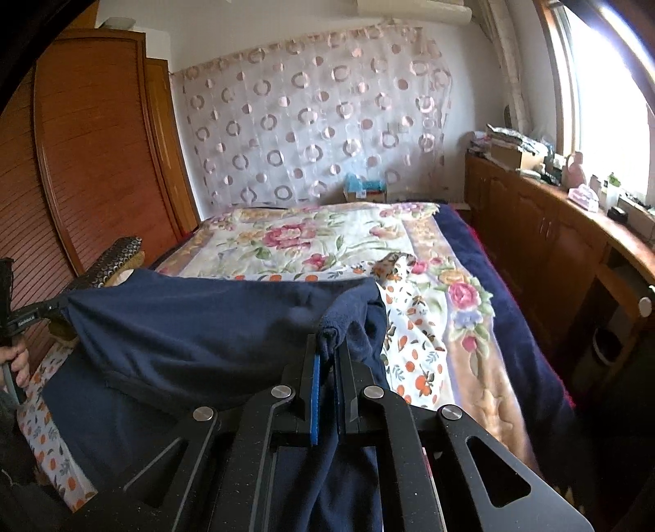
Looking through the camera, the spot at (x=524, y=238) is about 110.6 centimeters away.
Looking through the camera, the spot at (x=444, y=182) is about 183.3 centimeters away.
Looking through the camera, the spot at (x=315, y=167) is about 175.8 centimeters away.
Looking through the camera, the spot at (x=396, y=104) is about 146.4 centimeters away.
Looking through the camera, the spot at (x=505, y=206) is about 125.1 centimeters away.
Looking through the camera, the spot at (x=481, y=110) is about 143.3 centimeters away.
